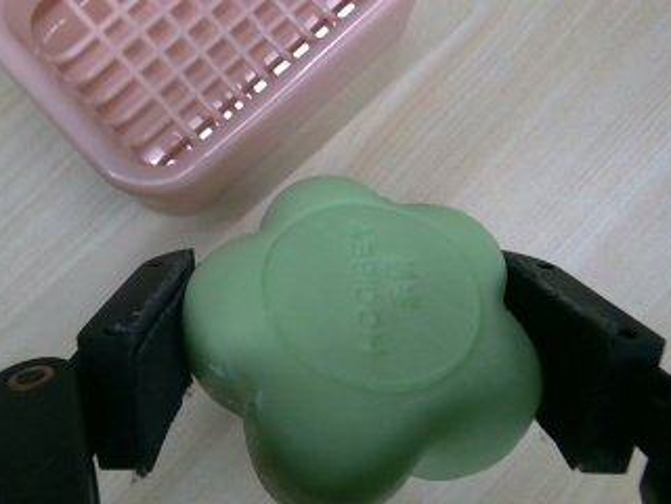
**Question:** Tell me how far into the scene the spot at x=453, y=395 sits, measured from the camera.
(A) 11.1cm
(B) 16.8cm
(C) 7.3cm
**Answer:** (C) 7.3cm

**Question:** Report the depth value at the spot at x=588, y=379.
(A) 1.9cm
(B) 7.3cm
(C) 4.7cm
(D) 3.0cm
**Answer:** (B) 7.3cm

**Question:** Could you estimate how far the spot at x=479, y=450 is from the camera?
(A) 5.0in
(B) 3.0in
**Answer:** (B) 3.0in

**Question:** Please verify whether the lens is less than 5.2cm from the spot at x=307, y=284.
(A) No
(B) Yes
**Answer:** (A) No

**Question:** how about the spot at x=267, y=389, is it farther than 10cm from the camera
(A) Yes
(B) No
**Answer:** (B) No

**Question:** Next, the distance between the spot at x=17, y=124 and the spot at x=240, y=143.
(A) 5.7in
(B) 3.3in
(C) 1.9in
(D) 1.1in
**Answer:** (B) 3.3in

